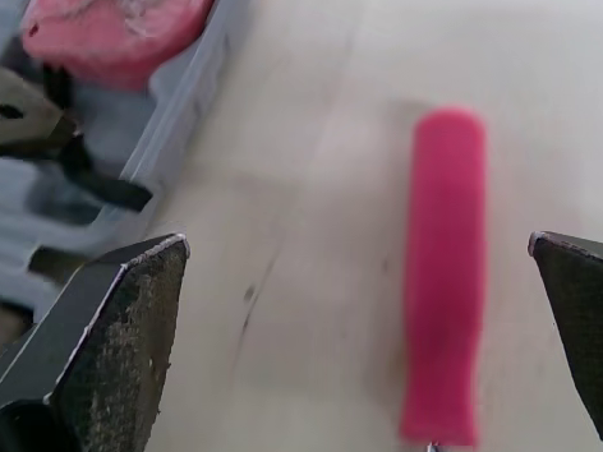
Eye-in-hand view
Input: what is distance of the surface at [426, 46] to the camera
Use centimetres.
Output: The camera is 16.4 centimetres from the surface at [426, 46].
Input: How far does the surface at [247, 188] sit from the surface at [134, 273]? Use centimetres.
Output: ~7.6 centimetres
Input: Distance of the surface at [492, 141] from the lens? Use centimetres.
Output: 14.9 centimetres.
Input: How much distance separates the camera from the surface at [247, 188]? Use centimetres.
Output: The depth is 14.8 centimetres.
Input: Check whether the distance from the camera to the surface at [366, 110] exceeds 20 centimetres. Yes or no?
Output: No.
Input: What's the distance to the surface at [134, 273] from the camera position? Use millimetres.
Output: I'd estimate 75 millimetres.
